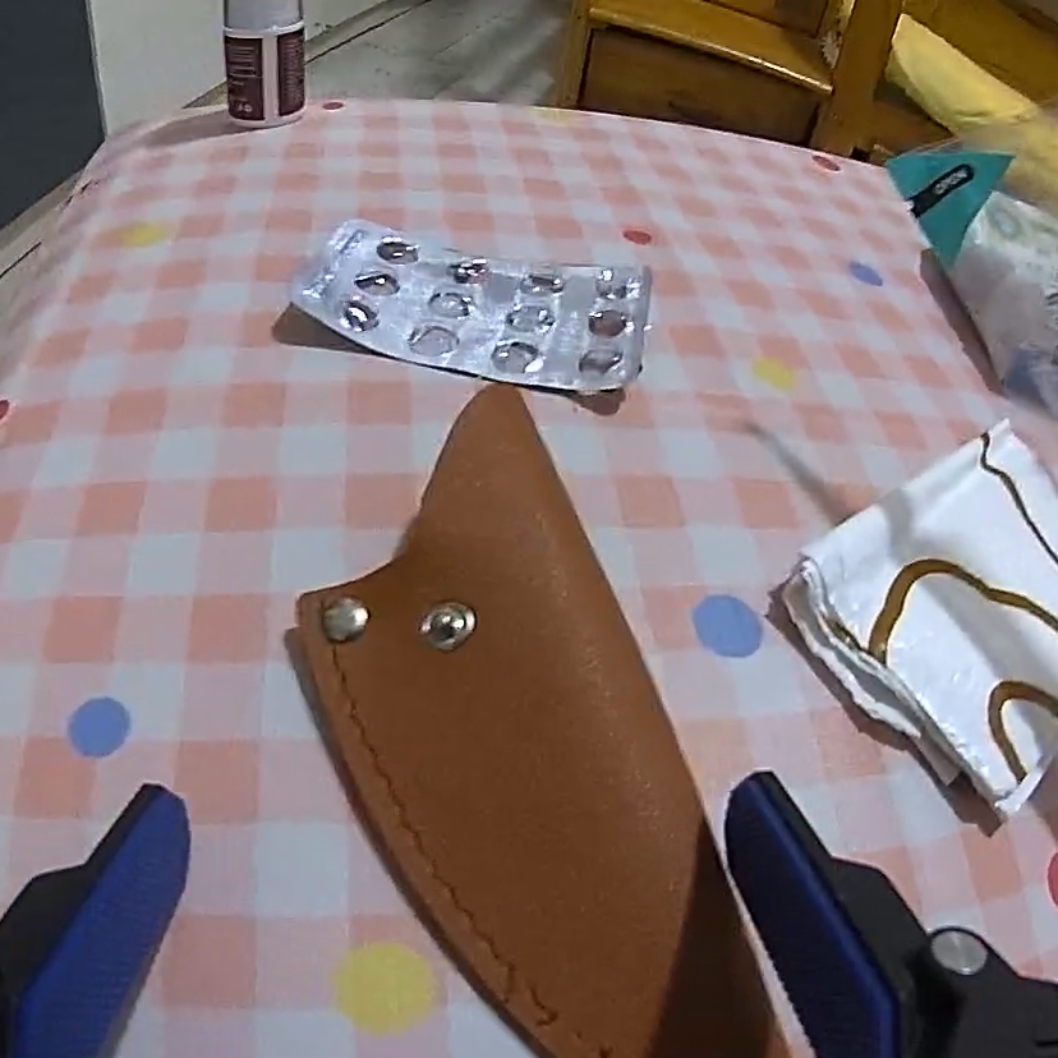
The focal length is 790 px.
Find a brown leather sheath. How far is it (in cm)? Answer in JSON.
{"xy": [534, 753], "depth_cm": 12.0}
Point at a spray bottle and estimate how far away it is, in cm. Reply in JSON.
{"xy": [262, 24], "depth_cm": 24.0}
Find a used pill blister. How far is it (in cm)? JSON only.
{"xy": [477, 318], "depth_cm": 20.2}
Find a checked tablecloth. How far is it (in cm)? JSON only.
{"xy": [150, 523], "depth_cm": 15.6}
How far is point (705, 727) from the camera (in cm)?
13.9
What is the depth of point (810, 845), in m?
0.089
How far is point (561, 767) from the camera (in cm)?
11.9
